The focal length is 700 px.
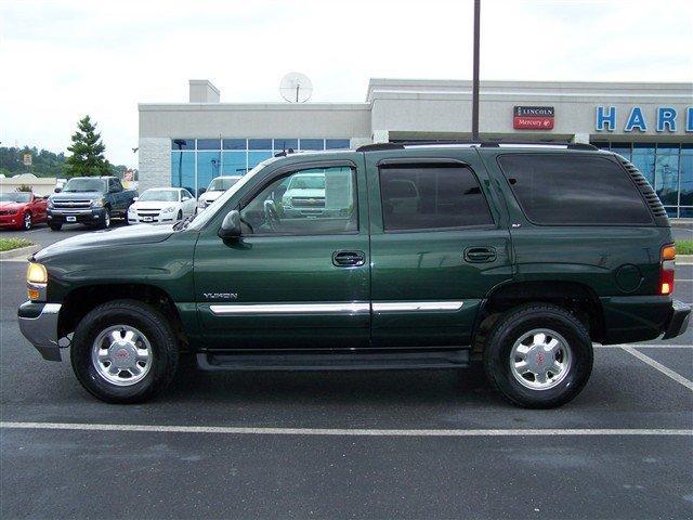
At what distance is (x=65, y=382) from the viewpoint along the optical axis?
592cm

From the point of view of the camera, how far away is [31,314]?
5242mm

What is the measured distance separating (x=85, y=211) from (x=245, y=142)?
30.8 feet

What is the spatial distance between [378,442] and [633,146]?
28184 millimetres

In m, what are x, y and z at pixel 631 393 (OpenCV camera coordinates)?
(2.31, 1.08, 5.65)

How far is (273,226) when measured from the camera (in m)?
5.20

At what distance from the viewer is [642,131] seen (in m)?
27.5

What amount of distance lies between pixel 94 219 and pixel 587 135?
61.6 ft

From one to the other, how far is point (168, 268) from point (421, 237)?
1849 millimetres

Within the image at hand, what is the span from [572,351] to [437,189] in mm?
1558

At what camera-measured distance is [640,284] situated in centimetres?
515

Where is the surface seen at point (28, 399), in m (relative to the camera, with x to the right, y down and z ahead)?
(-2.49, 1.09, 5.47)

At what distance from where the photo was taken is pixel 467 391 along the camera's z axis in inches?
224

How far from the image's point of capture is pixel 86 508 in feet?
11.9

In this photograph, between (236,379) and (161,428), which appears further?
(236,379)

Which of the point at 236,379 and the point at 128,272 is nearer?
the point at 128,272

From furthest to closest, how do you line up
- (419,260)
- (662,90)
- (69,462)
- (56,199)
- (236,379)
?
(662,90)
(56,199)
(236,379)
(419,260)
(69,462)

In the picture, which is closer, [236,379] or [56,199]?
[236,379]

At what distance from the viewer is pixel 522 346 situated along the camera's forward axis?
17.1ft

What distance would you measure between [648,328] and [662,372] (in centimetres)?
131

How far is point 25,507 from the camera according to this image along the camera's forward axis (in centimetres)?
365

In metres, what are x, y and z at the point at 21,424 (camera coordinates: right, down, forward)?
(-2.28, 1.15, 4.89)

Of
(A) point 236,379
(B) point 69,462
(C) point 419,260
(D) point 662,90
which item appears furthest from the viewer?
(D) point 662,90
